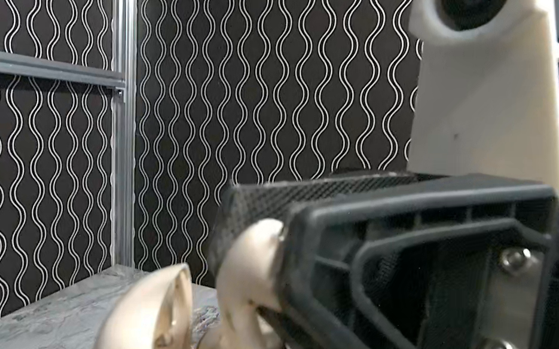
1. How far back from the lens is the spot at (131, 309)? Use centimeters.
Around 7.2 centimeters.
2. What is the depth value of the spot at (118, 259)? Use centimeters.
It's roughly 92.7 centimeters from the lens.
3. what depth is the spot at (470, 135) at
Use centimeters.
13.9 centimeters.
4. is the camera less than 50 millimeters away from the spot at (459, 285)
Nope
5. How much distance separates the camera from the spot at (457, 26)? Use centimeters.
Roughly 13.2 centimeters.
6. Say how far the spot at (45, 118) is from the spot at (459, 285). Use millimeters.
Around 796 millimeters, point to point.
